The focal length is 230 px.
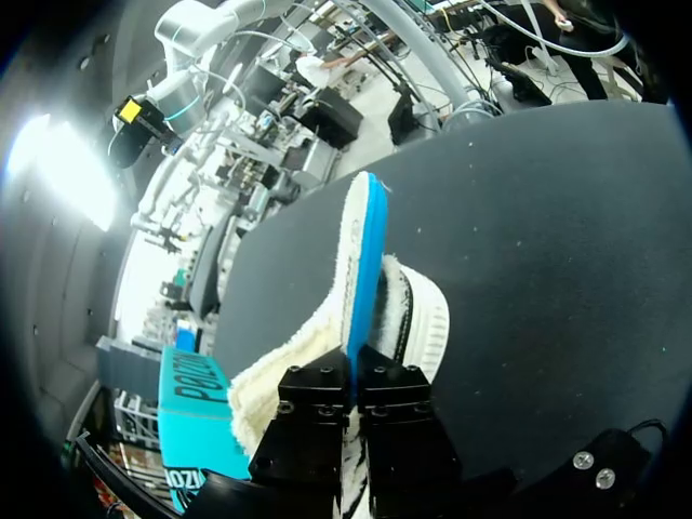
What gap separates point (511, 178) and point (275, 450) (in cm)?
21.0

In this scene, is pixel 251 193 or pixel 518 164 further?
pixel 251 193

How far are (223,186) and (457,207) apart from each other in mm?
3703

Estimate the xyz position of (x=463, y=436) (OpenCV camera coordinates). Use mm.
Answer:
(71, 109, 103)

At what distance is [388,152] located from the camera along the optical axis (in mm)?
1498

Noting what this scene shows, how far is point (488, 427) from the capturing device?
0.095 meters

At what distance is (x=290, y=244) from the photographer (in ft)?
1.194

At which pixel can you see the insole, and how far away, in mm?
[366, 254], 96 mm

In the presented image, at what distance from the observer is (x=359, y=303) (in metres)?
0.099

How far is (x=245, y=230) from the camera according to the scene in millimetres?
1255

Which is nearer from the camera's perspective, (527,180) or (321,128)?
(527,180)

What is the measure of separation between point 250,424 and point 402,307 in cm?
11.1

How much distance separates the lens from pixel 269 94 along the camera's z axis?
62.74 inches

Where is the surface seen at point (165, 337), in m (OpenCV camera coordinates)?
(-4.442, 1.710, 3.884)

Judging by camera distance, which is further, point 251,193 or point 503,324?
point 251,193

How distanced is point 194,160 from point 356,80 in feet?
8.700

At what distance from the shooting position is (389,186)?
0.776 ft

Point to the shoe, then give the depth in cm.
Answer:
[423, 315], 13.0 cm

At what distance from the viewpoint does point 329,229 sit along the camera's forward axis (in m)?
0.293
